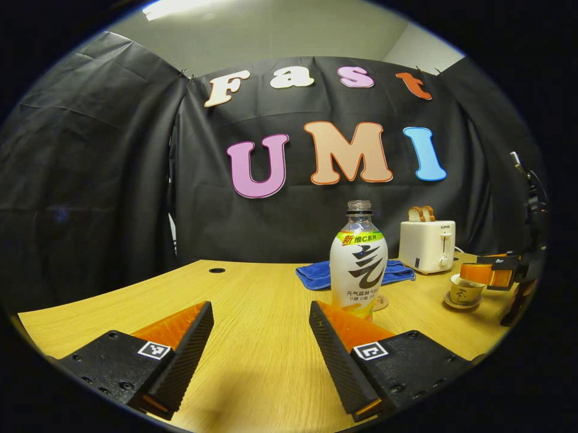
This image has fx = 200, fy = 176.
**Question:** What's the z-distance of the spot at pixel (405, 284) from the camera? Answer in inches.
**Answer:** 14.7in

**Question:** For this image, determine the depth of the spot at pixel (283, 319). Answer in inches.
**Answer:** 11.2in

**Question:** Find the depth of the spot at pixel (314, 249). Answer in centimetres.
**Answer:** 70.8cm

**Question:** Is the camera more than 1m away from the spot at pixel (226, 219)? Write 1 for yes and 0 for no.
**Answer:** 0

